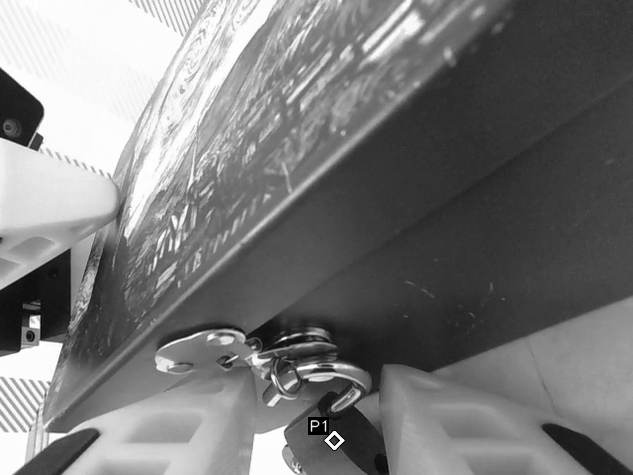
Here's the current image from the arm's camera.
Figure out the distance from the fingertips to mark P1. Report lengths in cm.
1.6 cm
